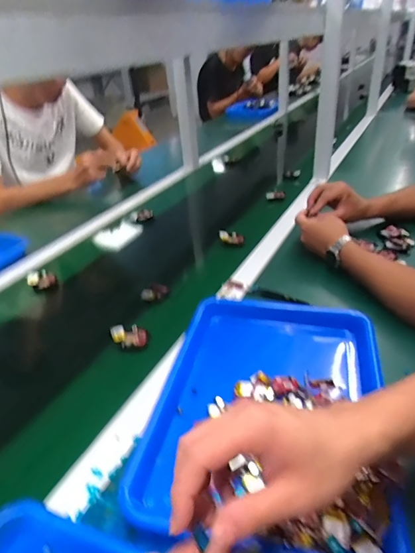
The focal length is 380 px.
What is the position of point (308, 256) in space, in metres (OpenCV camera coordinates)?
(0.186, -0.037, 0.698)

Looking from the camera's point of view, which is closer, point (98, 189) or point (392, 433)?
point (392, 433)

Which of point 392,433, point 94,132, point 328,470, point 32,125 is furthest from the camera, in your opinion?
point 94,132

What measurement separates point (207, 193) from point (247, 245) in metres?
0.227

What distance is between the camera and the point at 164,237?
4.681 ft

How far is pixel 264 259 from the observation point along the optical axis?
1.289 meters

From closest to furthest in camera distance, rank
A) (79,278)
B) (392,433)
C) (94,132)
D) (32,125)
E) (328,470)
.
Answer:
(328,470)
(392,433)
(32,125)
(94,132)
(79,278)

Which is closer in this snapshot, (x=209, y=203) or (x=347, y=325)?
(x=347, y=325)

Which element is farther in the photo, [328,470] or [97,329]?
[97,329]

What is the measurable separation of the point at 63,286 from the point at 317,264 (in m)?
1.175

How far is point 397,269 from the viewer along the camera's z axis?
564 millimetres

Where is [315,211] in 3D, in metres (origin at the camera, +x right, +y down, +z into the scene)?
(0.220, -0.132, 0.775)

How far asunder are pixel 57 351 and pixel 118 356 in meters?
1.251

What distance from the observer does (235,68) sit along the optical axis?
231.5 centimetres

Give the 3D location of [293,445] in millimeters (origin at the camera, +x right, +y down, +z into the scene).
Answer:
(53, 104, 235)

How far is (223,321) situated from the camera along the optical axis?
0.569 metres

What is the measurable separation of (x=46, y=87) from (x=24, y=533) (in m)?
1.131

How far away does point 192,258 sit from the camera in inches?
56.39

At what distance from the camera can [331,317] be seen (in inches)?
21.44

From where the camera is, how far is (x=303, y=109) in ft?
8.110

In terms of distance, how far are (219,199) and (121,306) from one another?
624 mm

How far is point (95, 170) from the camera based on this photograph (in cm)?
105.7

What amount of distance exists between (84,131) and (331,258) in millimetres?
1032
